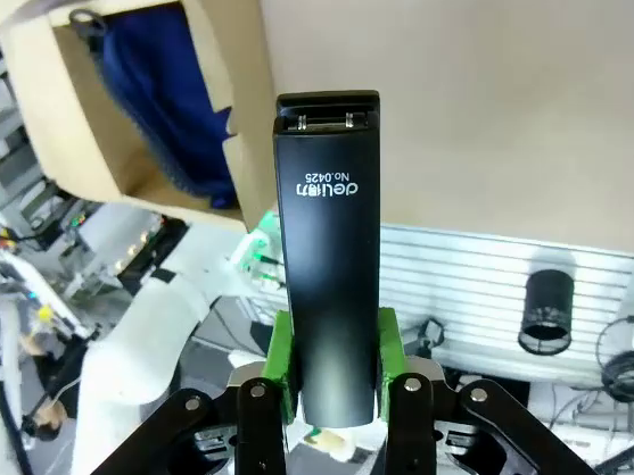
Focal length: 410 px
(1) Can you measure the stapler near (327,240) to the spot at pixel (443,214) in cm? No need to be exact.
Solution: 30
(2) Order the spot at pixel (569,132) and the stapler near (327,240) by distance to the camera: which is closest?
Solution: stapler near (327,240)
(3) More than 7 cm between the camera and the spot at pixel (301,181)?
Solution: yes
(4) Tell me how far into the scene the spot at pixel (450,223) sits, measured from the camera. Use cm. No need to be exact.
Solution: 39
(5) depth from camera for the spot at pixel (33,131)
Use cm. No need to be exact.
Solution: 46
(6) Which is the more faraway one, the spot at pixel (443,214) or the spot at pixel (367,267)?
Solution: spot at pixel (443,214)
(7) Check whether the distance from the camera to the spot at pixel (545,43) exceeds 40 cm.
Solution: no
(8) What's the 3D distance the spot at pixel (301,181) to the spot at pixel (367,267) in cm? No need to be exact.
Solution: 3
